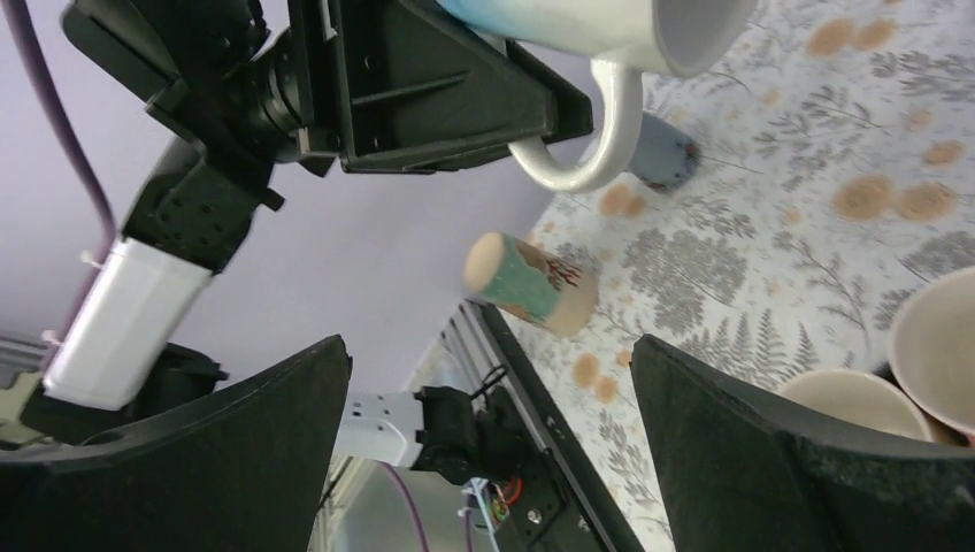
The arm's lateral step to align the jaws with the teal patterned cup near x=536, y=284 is five centimetres to the right.
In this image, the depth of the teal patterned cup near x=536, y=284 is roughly fifty-five centimetres.
